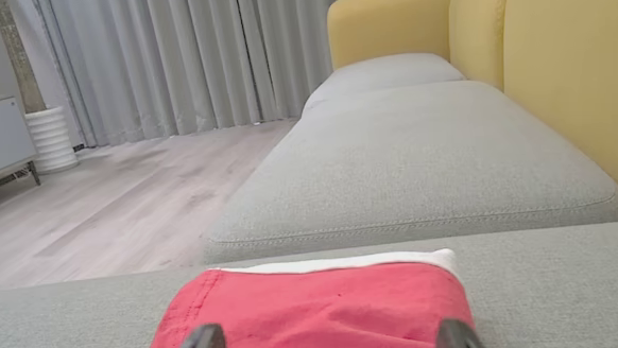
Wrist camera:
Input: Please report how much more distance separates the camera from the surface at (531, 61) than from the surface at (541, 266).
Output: Estimated 2.9 ft.
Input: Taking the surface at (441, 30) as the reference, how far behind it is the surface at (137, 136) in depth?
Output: Around 4.2 ft deeper.
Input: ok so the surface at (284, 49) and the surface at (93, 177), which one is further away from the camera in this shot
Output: Looks like the surface at (284, 49).
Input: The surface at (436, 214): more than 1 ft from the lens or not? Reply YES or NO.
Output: YES
